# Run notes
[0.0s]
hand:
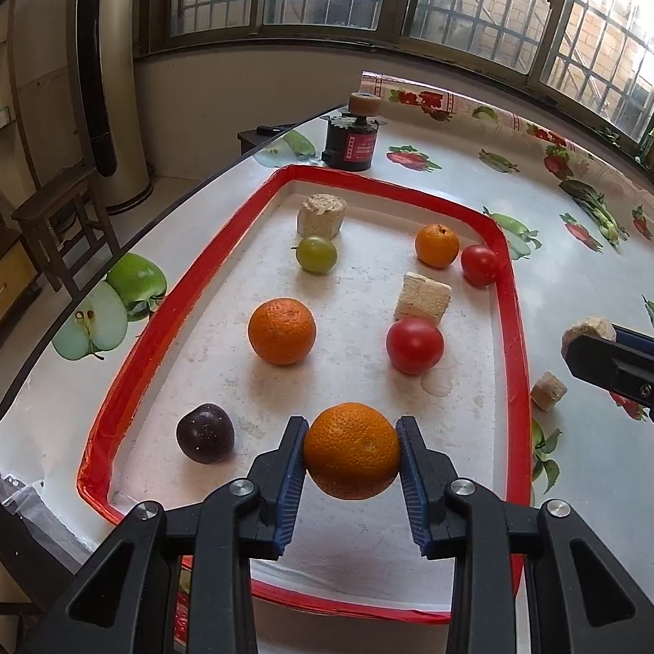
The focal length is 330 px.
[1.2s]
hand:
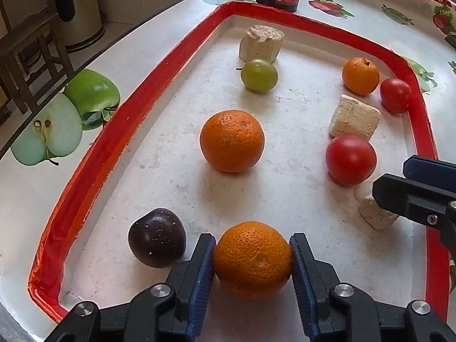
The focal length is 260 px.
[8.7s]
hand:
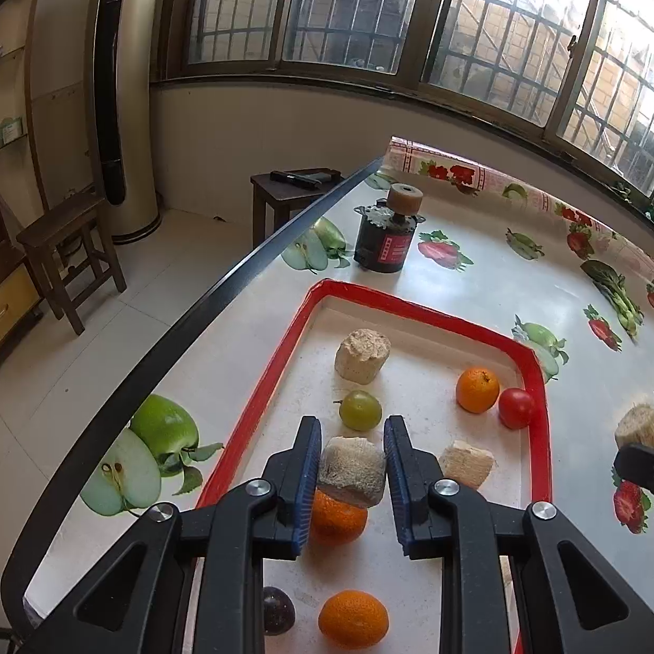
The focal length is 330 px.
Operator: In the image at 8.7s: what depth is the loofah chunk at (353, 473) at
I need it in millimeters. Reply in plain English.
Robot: In camera coordinates, the loofah chunk at (353, 473) has a depth of 103 mm.
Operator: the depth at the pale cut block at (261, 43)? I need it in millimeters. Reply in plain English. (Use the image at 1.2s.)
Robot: The range from the camera to the pale cut block at (261, 43) is 198 mm.
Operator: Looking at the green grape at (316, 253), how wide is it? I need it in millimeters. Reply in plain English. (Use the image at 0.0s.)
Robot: The physical width of the green grape at (316, 253) comes out to 28 mm.
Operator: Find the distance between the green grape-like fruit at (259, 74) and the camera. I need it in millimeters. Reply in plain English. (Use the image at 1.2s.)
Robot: Along the camera's viewing axis, the green grape-like fruit at (259, 74) is 181 mm out.
